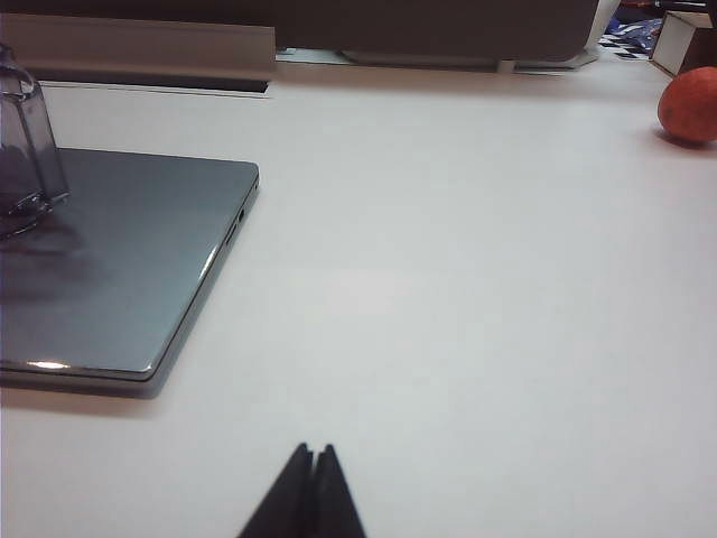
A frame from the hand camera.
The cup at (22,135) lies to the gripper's left.
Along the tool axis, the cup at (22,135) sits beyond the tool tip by 8.2 in.
